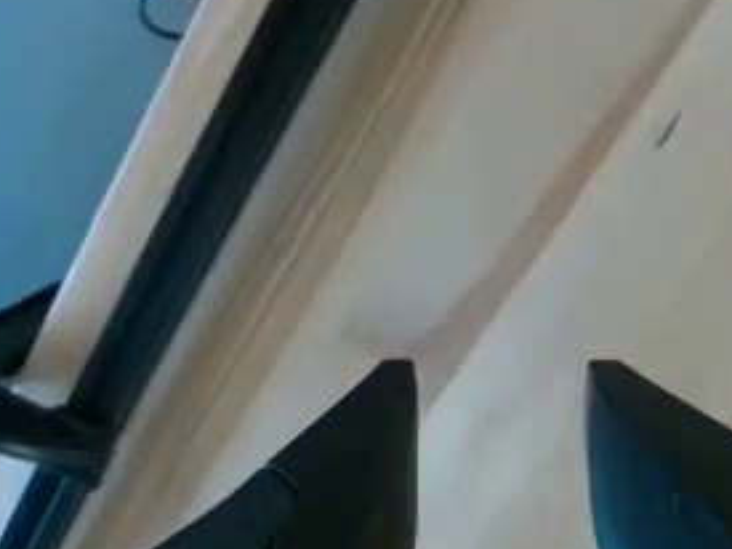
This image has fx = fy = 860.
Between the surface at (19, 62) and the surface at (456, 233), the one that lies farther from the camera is the surface at (19, 62).
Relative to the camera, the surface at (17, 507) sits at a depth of 13.7 inches.
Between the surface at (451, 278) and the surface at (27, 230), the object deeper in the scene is the surface at (27, 230).
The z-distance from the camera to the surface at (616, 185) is 10.8 inches.
